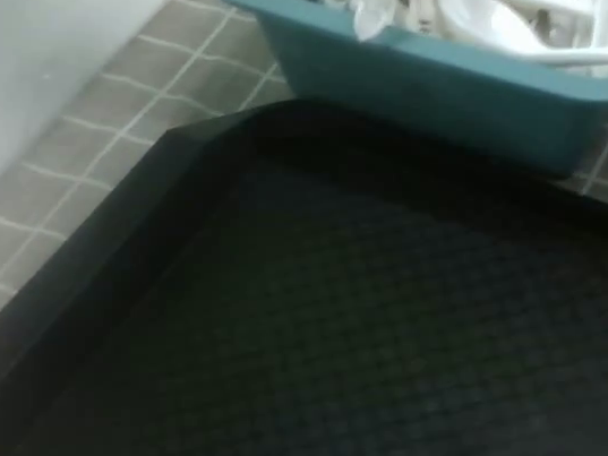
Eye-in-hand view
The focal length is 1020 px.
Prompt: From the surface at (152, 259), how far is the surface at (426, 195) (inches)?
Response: 5.6 inches

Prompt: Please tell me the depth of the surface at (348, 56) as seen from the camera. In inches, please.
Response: 20.2 inches

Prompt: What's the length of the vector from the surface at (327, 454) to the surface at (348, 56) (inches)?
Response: 7.7 inches

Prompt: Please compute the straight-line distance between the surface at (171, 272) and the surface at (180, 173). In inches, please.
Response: 2.0 inches

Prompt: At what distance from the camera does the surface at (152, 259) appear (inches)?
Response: 20.0 inches

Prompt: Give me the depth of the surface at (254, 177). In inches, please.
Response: 21.6 inches

